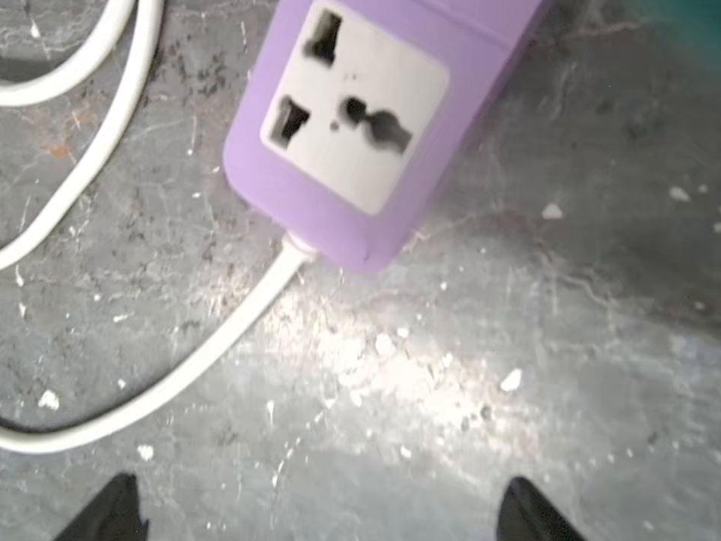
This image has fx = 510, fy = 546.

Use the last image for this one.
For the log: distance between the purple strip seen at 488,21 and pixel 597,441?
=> 4.2 inches
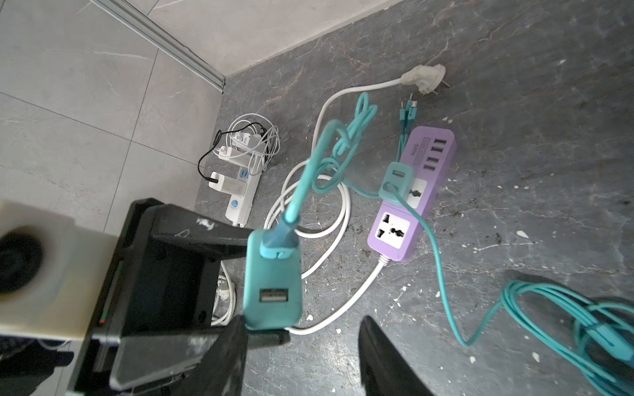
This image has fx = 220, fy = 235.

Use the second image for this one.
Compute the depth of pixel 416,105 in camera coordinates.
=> 12.6 inches
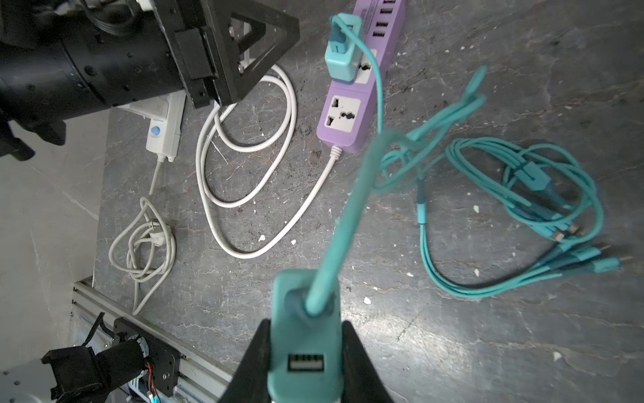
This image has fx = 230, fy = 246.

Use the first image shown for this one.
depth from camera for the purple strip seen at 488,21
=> 3.7 inches
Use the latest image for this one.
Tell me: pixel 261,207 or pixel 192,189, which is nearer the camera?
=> Pixel 261,207
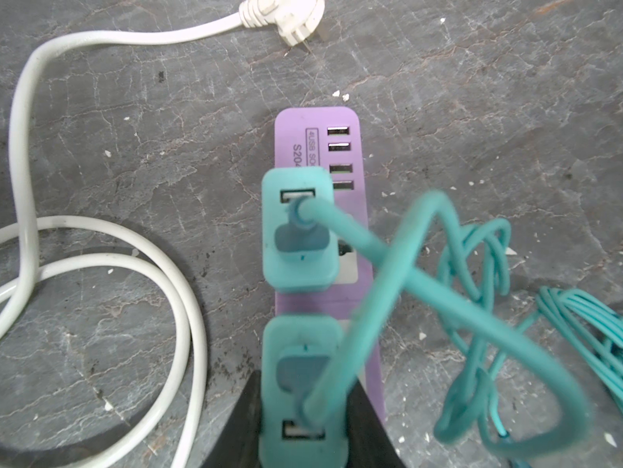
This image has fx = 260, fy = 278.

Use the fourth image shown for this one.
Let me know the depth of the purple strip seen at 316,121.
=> 5.7 inches
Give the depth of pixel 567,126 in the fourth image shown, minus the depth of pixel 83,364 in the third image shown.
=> -5.5 inches
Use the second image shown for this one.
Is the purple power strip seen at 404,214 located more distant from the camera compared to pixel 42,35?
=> No
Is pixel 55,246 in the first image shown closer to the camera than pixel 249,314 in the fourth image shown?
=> No
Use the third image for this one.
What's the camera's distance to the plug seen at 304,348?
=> 3.0 inches
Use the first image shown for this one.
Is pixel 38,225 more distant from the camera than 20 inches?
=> No
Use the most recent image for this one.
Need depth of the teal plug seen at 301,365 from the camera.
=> 3.0 inches
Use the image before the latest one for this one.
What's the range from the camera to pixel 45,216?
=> 20.4 inches
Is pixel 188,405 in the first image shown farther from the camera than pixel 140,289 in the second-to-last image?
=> No
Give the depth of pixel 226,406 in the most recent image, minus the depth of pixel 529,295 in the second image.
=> -2.9 inches
